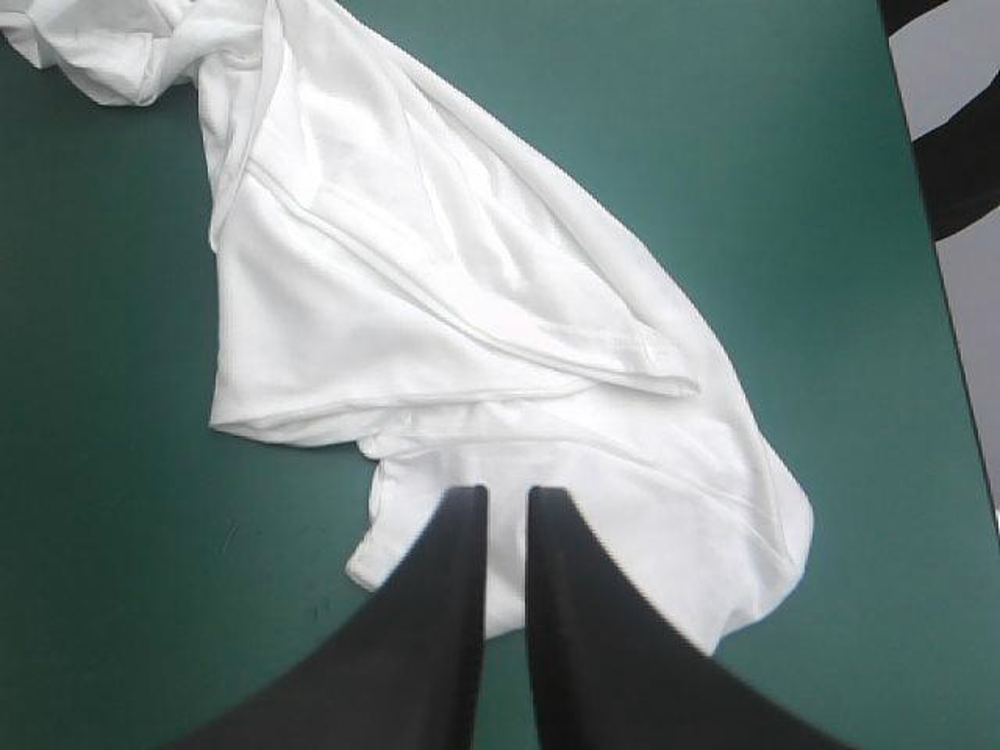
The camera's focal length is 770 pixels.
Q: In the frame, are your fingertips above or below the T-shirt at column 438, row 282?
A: below
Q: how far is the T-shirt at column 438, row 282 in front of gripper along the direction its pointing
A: 29.5cm
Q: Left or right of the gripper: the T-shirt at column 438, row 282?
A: left
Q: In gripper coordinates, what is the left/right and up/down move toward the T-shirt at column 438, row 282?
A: 3.5cm to the left, 4.5cm down
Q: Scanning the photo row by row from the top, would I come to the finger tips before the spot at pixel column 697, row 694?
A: yes
